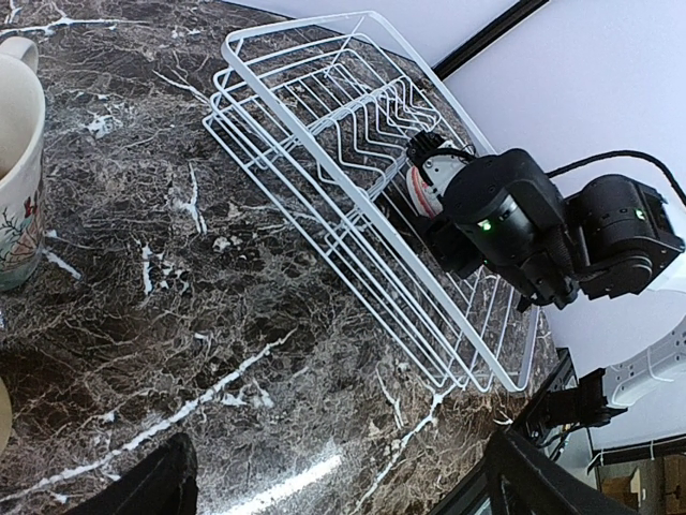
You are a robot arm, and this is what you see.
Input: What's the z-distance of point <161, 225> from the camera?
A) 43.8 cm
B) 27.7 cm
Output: B)
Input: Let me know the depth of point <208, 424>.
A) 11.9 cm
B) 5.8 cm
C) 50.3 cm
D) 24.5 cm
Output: D)
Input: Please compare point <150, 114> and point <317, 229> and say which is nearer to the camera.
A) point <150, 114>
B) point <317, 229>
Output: A)
